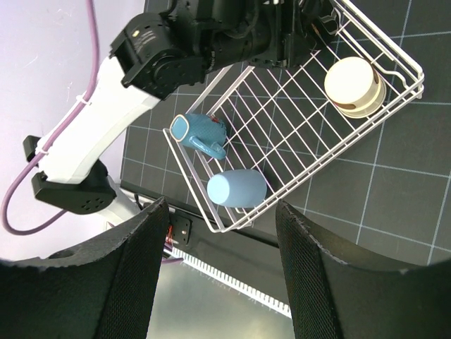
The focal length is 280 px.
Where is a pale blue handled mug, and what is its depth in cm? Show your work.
Pixel: (201, 132)
Edges: (173, 121), (224, 141)
Span in pixels = √((224 - 173)² + (141 - 121)²) = 55 px
True span ≈ 11.8 cm
Distance = focal length · true span / span in pixels = 280 · 11.8 / 55 = 60.1 cm
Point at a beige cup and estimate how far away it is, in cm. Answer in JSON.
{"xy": [354, 86], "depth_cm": 37.3}
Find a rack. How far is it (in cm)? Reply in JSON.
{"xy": [282, 143], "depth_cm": 57.1}
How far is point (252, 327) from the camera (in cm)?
59.8
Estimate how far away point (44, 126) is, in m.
0.768
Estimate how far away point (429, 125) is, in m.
0.428
